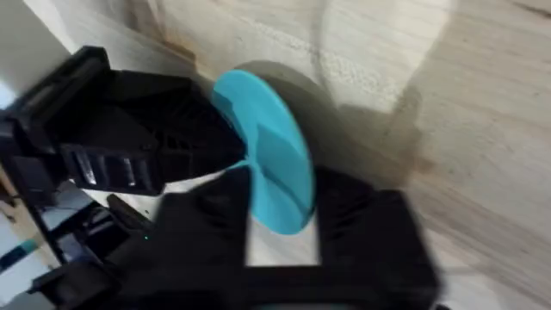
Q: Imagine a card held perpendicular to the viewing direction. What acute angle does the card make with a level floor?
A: approx. 49 degrees
